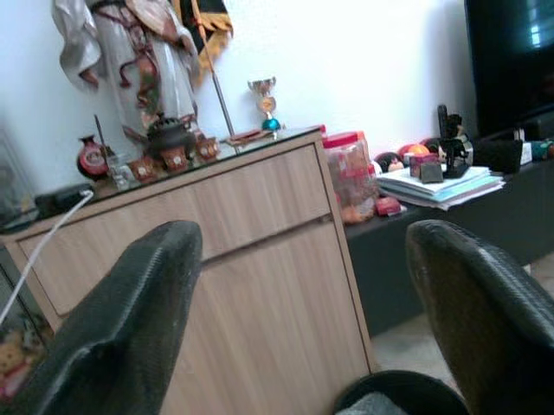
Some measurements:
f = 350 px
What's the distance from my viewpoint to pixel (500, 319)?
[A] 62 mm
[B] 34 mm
[A]
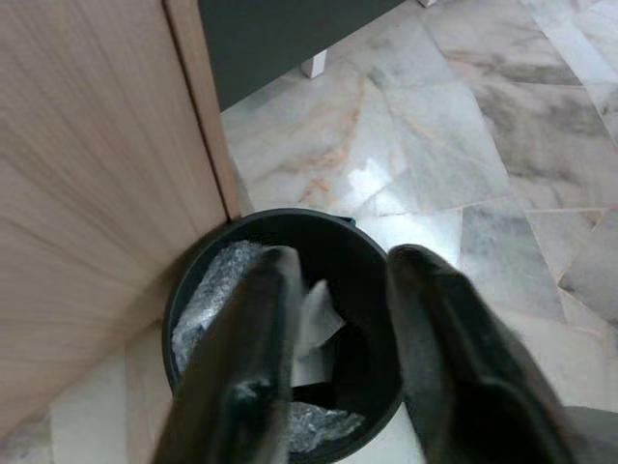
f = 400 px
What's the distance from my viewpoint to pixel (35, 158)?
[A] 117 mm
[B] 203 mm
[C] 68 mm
[B]
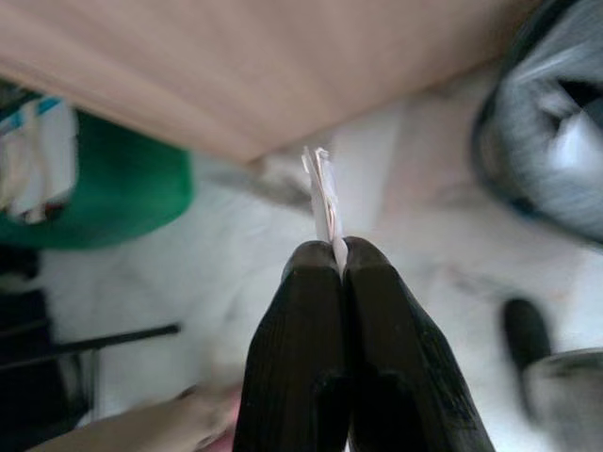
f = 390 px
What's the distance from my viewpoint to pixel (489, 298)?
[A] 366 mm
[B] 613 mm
[B]
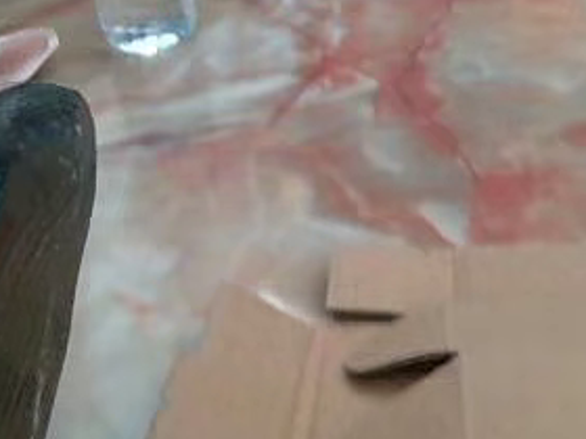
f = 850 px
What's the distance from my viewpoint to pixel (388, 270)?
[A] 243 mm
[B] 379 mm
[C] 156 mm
[A]
